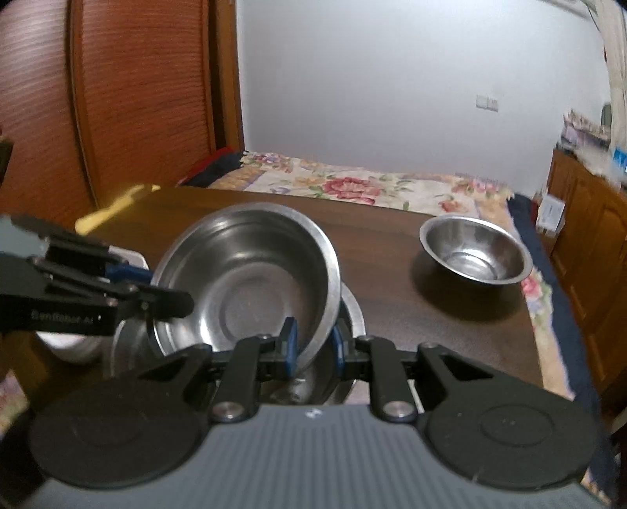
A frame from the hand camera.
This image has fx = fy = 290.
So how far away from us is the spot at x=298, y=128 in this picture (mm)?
2257 millimeters
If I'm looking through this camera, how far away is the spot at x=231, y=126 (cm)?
223.6 centimeters
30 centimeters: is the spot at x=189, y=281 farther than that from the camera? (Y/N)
N
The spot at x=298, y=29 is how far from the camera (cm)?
175.7 centimeters
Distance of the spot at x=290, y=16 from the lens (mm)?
1702 millimeters
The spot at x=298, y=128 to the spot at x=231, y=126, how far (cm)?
58.1 centimeters
